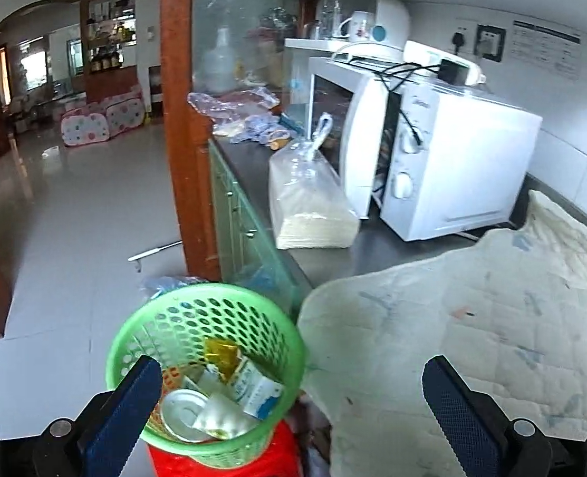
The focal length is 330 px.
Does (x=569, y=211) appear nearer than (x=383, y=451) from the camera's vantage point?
No

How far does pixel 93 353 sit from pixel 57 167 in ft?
8.634

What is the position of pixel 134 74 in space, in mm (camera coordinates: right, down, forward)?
(-2233, -2381, 3792)

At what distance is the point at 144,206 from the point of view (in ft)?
6.683

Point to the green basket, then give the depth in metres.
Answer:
[205, 307], 0.499 metres

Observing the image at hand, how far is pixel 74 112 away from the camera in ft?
10.174

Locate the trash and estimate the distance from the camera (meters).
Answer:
(219, 401), 0.402 meters

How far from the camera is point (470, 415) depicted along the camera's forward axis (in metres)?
0.071

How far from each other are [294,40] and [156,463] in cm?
112.2

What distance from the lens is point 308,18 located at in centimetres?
95.0

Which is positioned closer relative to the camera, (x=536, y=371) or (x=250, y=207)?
(x=536, y=371)

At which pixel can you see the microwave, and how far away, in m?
[443,159], 0.413 m

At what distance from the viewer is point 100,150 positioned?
3008 millimetres

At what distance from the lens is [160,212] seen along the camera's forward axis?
1.983m

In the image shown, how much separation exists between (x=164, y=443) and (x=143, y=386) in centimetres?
27.3

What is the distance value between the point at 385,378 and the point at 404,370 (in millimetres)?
25

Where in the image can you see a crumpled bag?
(163, 284)

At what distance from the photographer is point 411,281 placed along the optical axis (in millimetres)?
421

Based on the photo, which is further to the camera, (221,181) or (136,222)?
(136,222)

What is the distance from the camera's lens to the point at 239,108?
87.2 centimetres

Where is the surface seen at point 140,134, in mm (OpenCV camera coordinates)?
(-1807, -1274, 3418)
